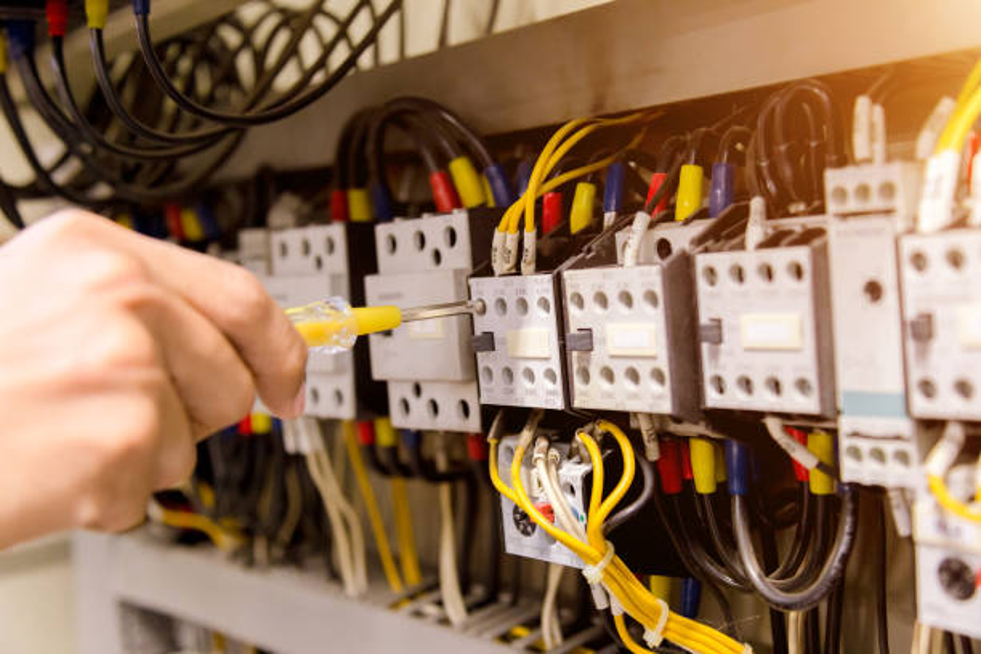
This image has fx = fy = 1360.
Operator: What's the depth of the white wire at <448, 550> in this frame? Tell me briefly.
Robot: Roughly 625 mm.
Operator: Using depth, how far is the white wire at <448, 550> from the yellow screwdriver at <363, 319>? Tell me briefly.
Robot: Roughly 201 mm.
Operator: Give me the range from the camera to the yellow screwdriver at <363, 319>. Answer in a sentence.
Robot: It's roughly 455 mm from the lens.
